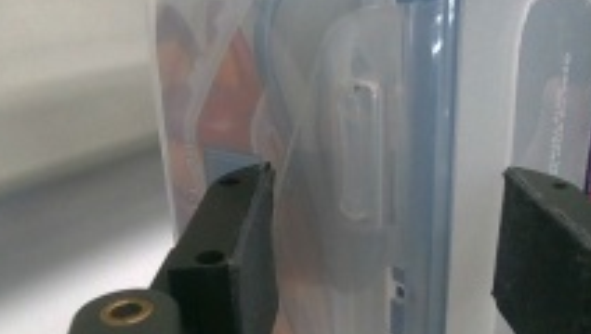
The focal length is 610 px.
**Question:** What depth does the camera see the spot at pixel column 246, row 146 at? Reply in plain English.
**Answer:** About 14.4 centimetres from the camera.

**Question:** Locate any container wall with one point.
**Answer:** column 218, row 79

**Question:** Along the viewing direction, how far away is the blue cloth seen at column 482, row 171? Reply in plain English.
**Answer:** I can't spot any blue cloth.

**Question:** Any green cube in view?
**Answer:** No.

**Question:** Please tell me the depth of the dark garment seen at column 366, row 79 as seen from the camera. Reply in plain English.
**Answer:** I don't see any dark garment in this image.

**Question:** Which one is closer up, the spot at pixel column 294, row 237 or the spot at pixel column 296, row 51? Reply in plain English.
**Answer:** The spot at pixel column 296, row 51 is closer.

